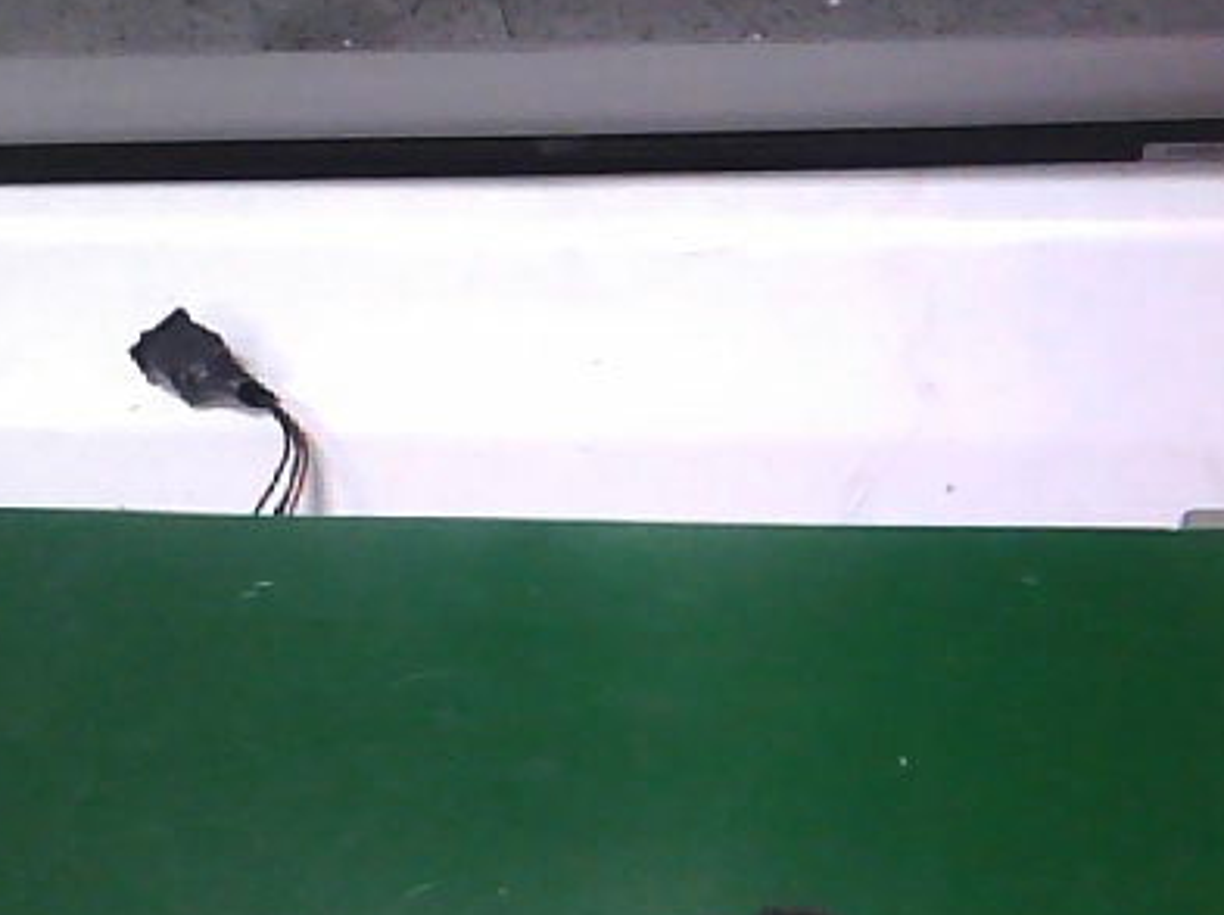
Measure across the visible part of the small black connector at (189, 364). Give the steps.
Physical span ≈ 3.2 cm
Opposite edges: (152, 326), (231, 406)
Span in the image = √((231 − 152)² + (406 − 326)²) = 112 px
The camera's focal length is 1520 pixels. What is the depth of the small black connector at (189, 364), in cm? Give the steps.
Distance from the camera = focal length × physical span ÷ span in the image = 1520 × 3.2 ÷ 112 = 43.4 cm
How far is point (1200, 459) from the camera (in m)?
0.39
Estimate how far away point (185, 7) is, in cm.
41.0
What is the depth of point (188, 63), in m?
0.44
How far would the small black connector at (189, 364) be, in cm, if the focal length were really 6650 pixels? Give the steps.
Distance from the camera = focal length × physical span ÷ span in the image = 6650 × 3.2 ÷ 112 = 190.0 cm
